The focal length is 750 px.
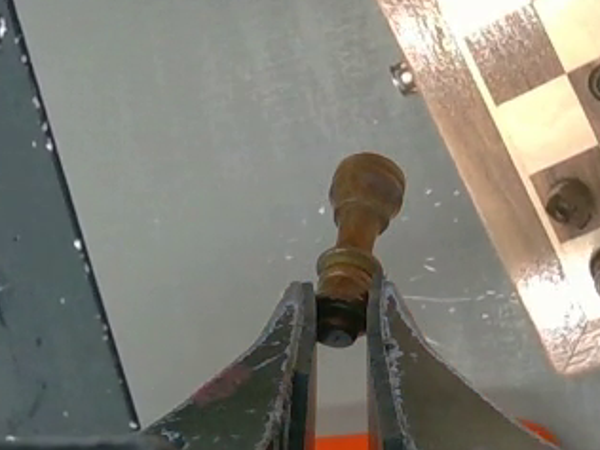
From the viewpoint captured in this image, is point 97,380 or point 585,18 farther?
point 97,380

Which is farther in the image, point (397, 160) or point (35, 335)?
point (35, 335)

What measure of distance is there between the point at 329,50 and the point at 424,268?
0.109 m

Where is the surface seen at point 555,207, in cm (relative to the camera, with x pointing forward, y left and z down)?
(27.4, -9.7, -0.6)

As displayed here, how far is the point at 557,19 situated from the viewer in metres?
0.277

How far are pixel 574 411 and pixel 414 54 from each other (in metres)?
0.175

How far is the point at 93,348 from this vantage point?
41.3 centimetres

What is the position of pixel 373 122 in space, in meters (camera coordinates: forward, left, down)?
(0.336, -0.034, -0.047)

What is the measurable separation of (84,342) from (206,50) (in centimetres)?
17.2

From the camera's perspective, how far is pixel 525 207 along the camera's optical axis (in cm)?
29.6

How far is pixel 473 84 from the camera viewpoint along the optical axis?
29.3cm

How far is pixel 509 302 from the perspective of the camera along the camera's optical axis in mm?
330

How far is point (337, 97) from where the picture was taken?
0.340 m

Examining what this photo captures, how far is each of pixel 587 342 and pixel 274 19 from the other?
19.8 cm

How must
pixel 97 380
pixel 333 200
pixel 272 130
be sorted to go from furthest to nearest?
pixel 97 380 > pixel 272 130 > pixel 333 200

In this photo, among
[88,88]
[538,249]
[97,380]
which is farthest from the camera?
[97,380]

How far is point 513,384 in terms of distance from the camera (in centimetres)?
33.7

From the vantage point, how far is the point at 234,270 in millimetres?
376

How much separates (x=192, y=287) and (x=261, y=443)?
31.5cm

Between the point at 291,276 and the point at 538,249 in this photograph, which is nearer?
the point at 538,249

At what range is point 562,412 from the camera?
1.088 ft

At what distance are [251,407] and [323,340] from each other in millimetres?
59

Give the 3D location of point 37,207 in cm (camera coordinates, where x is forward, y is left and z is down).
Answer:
(40.8, 13.9, -0.9)
